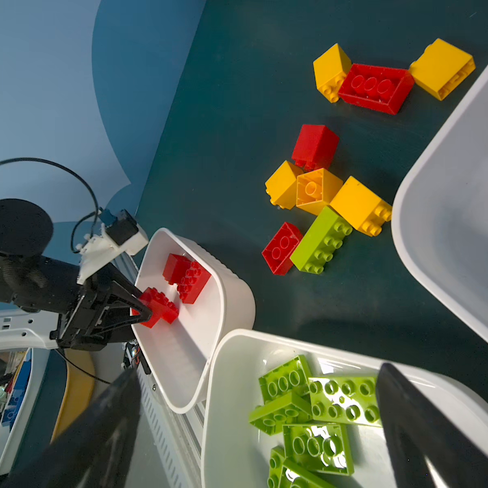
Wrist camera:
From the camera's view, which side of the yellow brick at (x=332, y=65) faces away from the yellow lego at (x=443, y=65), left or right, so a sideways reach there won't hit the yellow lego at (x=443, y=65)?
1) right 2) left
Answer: 2
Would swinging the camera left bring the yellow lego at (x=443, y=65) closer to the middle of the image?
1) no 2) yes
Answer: 1
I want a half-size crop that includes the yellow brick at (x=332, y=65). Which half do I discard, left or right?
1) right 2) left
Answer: 2
